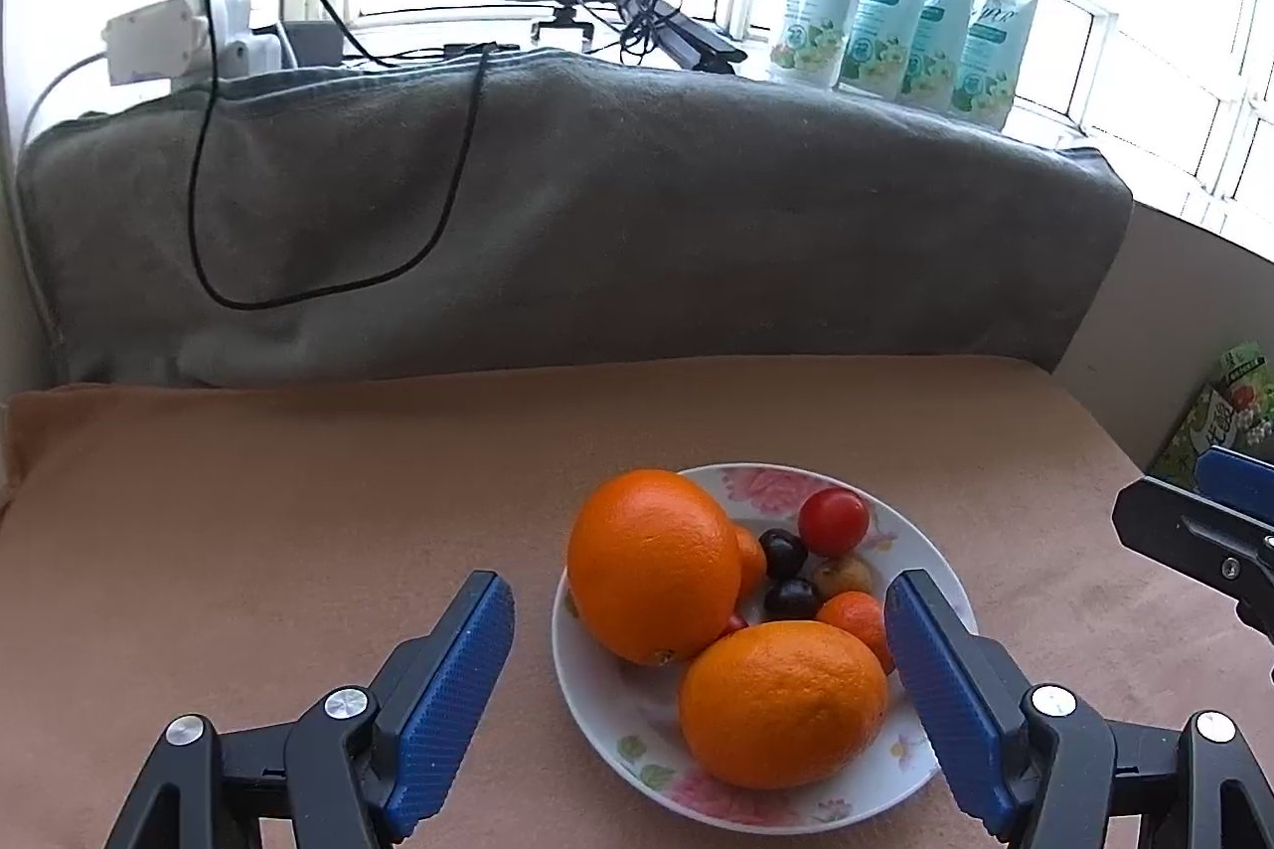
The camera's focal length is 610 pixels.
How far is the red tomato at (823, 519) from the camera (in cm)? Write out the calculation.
True span ~ 3.2 cm
Opposite edges: (799, 512), (866, 532)
Span in the image = sqrt((866 - 799)**2 + (532 - 512)**2) = 70 px
Depth = focal length * true span / span in the image = 610 * 3.2 / 70 = 27.9 cm
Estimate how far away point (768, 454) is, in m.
0.352
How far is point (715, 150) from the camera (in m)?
0.304
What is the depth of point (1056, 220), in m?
0.390
